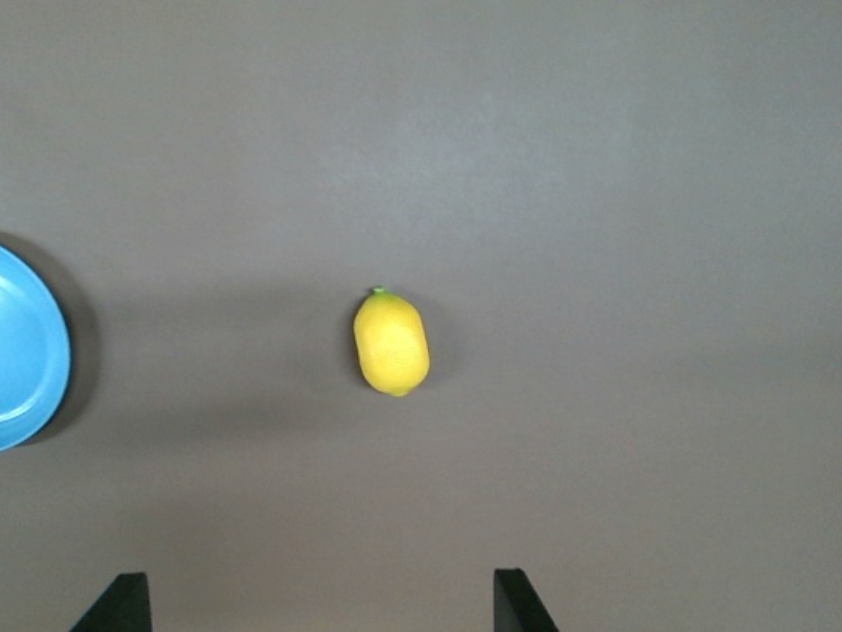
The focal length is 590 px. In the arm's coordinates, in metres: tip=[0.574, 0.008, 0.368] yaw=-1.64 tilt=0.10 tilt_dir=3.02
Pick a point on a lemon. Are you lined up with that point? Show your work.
Lemon: at (390, 333)
Spot straight below the gripper: (347, 343)
Error right in the picture ≈ 0.035 m
Error up in the picture ≈ 0.017 m
Picture right, in the arm's axes = (cos(yaw), sin(yaw)) = (cos(-1.64), sin(-1.64)) = (-0.069, -0.998)
Picture up, in the arm's axes = (-sin(yaw), cos(yaw)) = (0.998, -0.069)
Move = error right * picture right + error up * picture up = 0.035 * (-0.069, -0.998) + 0.017 * (0.998, -0.069) = (0.015, -0.036) m
Target = tip + move = (0.574, 0.008) + (0.015, -0.036) = (0.589, -0.028) m
Distance to move = sqrt(0.015^2 + (-0.036)^2) = 0.039 m
Lined up (within 0.02 m)? 0.039 >= 0.02, so no
